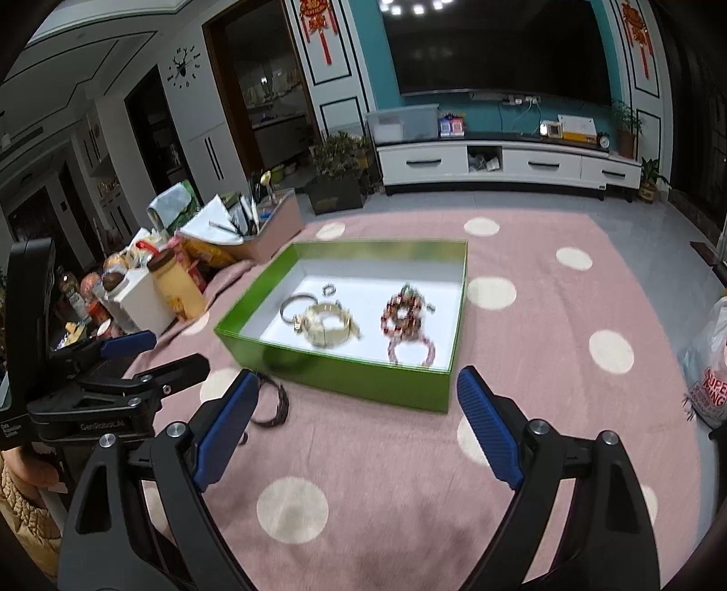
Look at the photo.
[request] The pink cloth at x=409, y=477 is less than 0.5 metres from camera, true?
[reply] Yes
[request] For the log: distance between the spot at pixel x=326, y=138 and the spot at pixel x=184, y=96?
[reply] Somewhere around 1.79 metres.
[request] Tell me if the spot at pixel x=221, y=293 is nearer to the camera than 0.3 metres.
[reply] No
